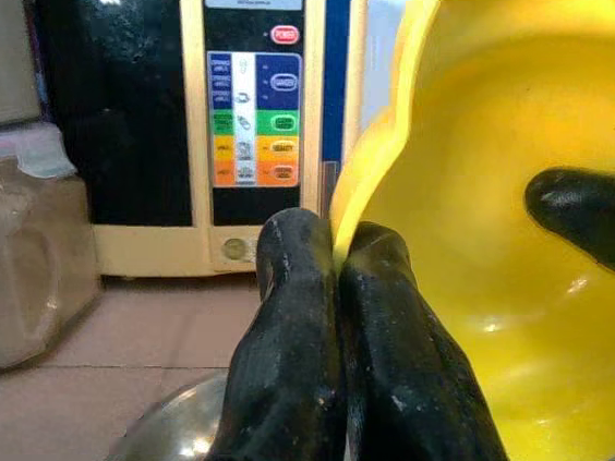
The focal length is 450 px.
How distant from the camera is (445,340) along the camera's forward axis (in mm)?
65

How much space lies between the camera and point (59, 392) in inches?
10.34

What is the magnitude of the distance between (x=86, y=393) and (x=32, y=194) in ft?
0.413

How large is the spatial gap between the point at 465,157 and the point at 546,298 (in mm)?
62

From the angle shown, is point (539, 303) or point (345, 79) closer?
point (539, 303)

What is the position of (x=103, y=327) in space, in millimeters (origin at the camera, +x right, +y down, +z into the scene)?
(-156, 74, 330)

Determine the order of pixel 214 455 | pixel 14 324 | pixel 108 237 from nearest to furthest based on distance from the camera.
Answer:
pixel 214 455
pixel 14 324
pixel 108 237

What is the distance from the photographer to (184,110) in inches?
12.74

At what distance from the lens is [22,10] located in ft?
0.949

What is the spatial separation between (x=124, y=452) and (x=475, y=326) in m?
0.161

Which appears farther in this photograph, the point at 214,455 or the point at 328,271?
the point at 328,271

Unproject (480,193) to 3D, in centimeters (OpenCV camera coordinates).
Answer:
(5.7, -1.2, 14.5)

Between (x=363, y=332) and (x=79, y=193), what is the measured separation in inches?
11.87

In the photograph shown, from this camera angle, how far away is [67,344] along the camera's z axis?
30.7cm

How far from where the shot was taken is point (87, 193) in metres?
0.338

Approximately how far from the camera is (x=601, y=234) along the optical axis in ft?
0.415

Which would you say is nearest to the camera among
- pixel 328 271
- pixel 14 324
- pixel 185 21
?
pixel 328 271

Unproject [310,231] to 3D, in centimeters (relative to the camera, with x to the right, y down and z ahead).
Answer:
(0.0, 0.0, 9.0)

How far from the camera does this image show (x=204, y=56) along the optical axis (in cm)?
31.4

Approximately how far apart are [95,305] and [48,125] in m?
0.146

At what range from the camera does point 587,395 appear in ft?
0.475

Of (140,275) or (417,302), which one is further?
(140,275)

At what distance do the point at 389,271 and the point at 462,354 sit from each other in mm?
18
